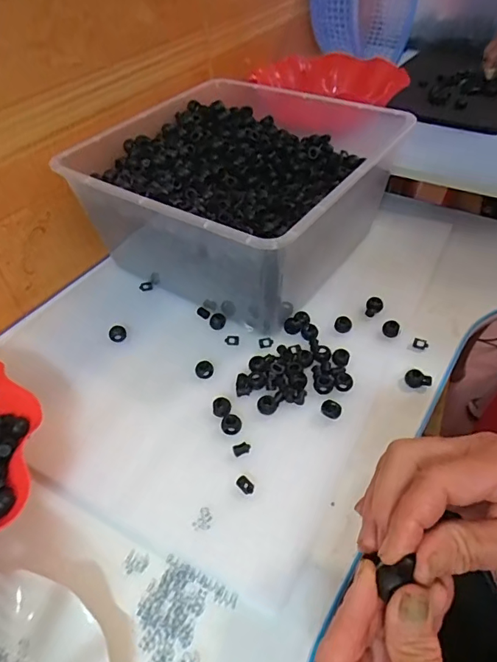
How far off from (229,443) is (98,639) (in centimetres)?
16.4

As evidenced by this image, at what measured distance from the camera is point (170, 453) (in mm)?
400

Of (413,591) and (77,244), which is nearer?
(413,591)

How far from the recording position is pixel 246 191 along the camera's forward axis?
57.0 cm

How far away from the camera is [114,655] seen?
0.998ft

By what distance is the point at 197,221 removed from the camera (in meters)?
0.396

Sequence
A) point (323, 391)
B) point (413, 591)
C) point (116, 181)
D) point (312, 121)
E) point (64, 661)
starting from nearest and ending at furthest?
point (413, 591) → point (64, 661) → point (323, 391) → point (116, 181) → point (312, 121)

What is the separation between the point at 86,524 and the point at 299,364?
233 millimetres

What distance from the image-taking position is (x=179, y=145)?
0.592 m

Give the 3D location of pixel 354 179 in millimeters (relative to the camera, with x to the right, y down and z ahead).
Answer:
(100, -142, 434)

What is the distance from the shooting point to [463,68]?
0.817 metres

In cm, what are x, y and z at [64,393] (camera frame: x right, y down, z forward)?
(-17.9, 6.1, 45.0)

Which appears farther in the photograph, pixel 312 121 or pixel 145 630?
pixel 312 121

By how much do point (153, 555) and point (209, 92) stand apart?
59.8 centimetres

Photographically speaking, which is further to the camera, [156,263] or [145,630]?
[156,263]

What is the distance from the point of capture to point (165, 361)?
47.9 centimetres

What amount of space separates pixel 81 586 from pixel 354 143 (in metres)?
0.609

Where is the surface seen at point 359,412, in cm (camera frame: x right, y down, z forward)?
(10.1, 7.4, 42.0)

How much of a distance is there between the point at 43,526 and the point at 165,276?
0.934 ft

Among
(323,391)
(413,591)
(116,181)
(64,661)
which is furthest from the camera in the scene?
(116,181)

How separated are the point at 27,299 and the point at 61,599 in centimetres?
34.4

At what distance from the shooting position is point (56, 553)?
1.163 feet

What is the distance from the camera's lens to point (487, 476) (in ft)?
0.740
